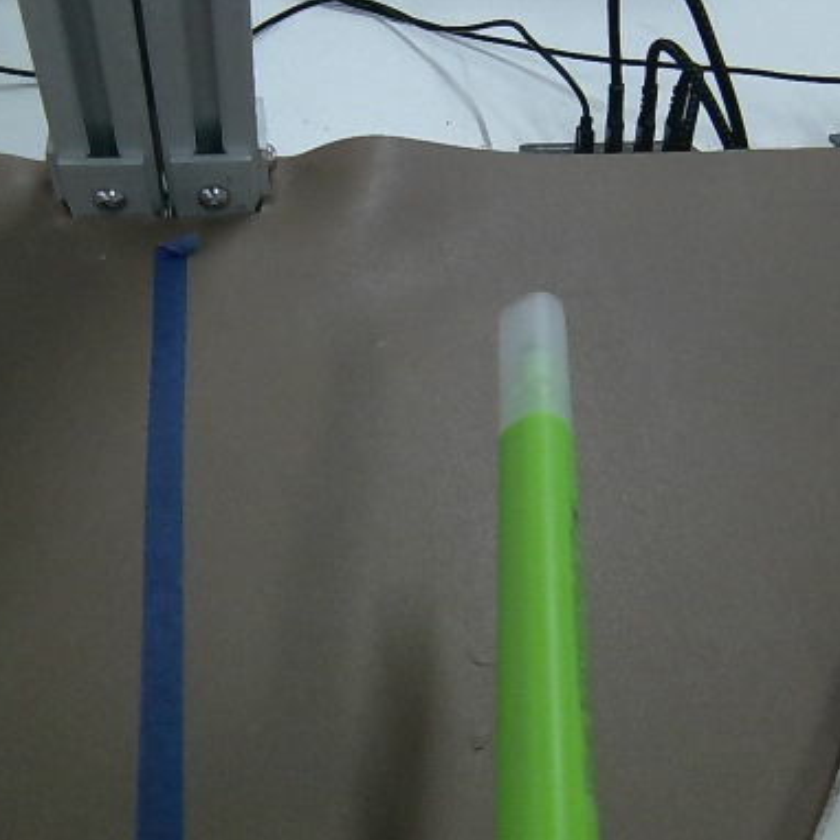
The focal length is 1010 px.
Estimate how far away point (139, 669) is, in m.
0.24
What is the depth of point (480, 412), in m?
0.30
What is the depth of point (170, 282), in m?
0.32
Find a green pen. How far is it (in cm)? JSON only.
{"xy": [548, 821], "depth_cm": 14.0}
